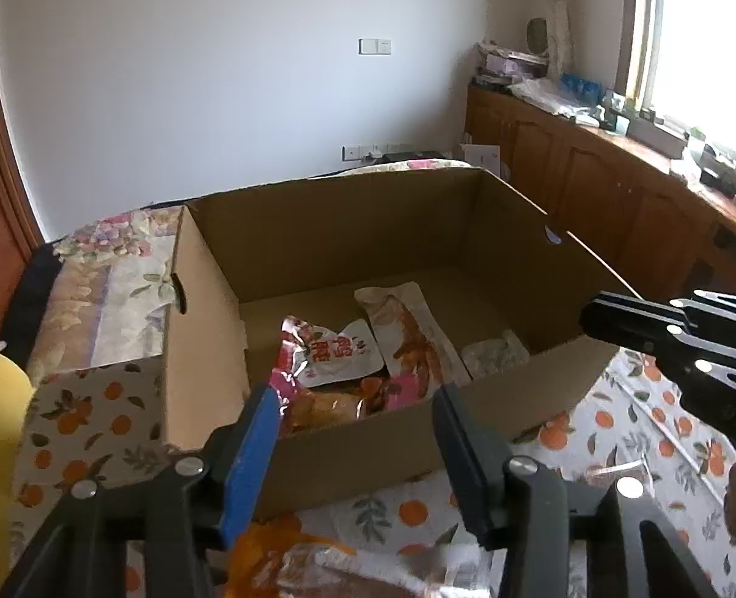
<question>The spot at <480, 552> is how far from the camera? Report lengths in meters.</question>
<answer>0.200 meters</answer>
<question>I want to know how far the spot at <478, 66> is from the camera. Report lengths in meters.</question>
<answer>1.799 meters</answer>
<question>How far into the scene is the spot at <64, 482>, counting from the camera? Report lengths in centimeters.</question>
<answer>20.5 centimeters</answer>
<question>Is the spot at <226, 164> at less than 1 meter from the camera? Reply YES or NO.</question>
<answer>NO</answer>
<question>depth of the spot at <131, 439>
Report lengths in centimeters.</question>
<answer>24.9 centimeters</answer>
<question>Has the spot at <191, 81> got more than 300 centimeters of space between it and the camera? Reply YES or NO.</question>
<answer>NO</answer>
